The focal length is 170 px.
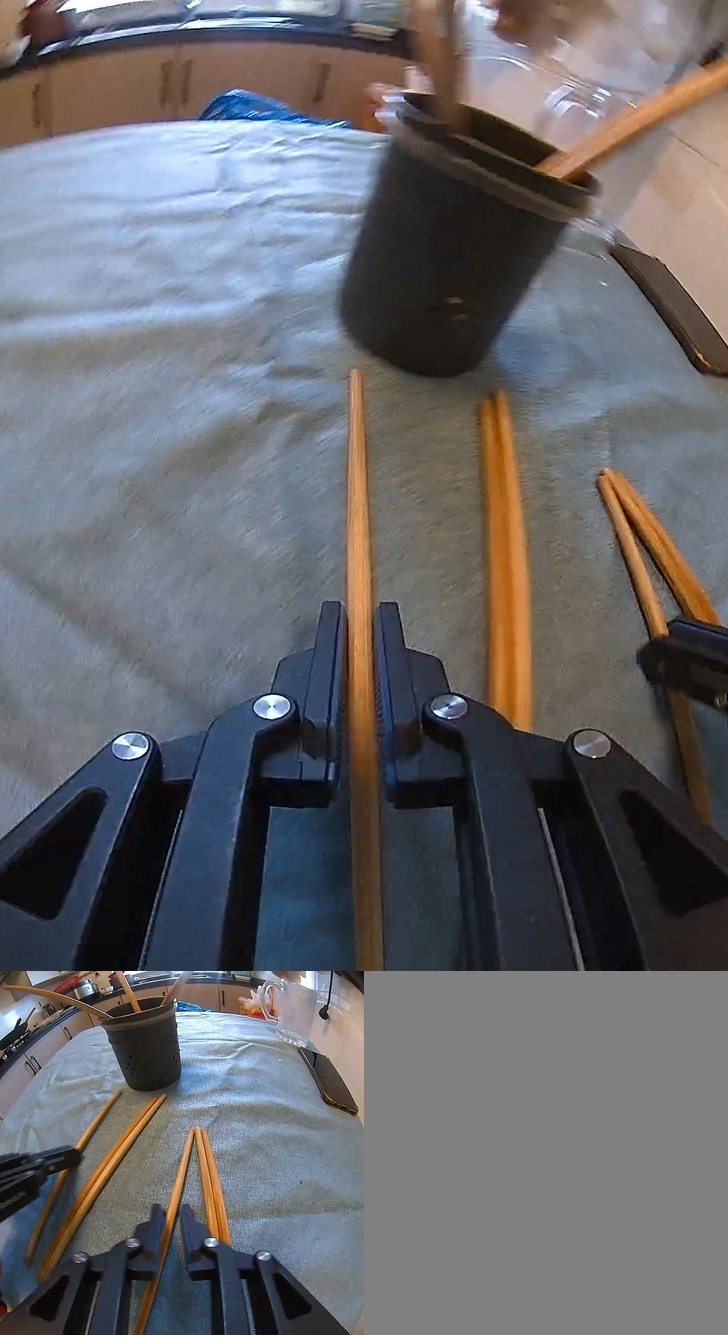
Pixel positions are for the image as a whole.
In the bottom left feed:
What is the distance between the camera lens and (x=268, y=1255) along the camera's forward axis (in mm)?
63

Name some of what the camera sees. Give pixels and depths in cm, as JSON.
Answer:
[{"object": "ribbed grey-green cloth", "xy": [269, 1144], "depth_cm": 14.7}, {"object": "dark round perforated plastic holder", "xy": [144, 1052], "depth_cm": 14.7}]

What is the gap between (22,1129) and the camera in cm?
19.9

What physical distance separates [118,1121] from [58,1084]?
0.651 ft

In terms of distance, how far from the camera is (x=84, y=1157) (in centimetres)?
15.7

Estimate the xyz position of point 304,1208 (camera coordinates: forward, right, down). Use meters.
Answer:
(0.115, 0.107, 0.045)

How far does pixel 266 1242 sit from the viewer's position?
0.107 metres

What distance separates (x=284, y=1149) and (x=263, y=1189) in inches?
1.91

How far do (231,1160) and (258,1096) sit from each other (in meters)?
0.093

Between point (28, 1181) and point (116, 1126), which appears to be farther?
point (116, 1126)

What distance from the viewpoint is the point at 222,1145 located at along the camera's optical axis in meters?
0.151

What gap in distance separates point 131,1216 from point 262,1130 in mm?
144

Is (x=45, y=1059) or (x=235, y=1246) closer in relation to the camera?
(x=235, y=1246)

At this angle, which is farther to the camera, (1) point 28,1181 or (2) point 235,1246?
(2) point 235,1246

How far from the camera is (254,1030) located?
27.9 centimetres

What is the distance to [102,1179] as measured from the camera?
13.9 cm

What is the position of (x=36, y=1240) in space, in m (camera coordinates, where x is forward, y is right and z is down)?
(0.114, -0.152, 0.090)

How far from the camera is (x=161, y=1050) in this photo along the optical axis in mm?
153
